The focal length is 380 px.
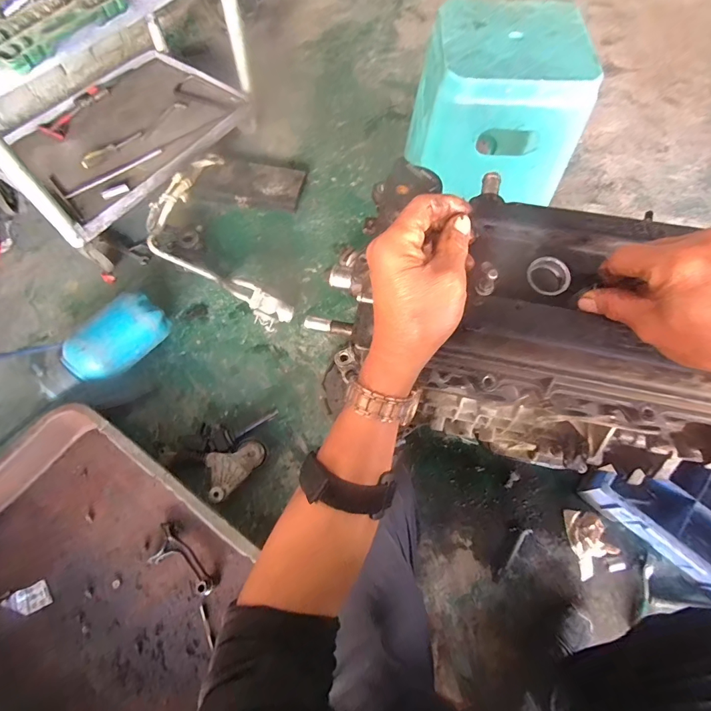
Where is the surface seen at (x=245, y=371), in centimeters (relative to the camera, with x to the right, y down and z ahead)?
(-26.3, 3.8, 91.9)

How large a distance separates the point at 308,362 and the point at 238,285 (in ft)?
0.83

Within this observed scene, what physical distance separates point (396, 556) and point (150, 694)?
23.05 inches

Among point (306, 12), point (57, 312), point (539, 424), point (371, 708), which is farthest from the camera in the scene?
point (306, 12)

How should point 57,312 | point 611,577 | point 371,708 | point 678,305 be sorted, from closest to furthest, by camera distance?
point 678,305 < point 371,708 < point 611,577 < point 57,312

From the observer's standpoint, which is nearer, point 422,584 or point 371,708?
point 371,708

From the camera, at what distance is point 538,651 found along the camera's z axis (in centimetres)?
68.0

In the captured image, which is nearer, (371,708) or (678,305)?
(678,305)

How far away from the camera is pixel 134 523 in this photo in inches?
30.46

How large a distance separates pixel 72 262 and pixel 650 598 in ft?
5.03

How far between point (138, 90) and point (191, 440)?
107.5 cm

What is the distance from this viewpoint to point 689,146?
49.24 inches

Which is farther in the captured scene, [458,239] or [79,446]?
[79,446]

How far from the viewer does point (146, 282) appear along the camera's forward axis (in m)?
1.01

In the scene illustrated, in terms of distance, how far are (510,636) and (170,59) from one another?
1.73m

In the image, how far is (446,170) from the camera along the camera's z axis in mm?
827

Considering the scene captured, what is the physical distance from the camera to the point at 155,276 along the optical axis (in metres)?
1.02

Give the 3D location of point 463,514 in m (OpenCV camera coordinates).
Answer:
(0.224, 0.331, 0.798)

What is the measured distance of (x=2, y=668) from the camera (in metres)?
0.65

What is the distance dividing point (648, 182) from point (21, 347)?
71.63 inches

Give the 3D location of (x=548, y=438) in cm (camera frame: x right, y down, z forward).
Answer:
(32.1, 13.8, 64.0)

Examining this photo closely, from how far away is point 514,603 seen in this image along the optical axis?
2.357 feet

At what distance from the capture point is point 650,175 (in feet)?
3.97
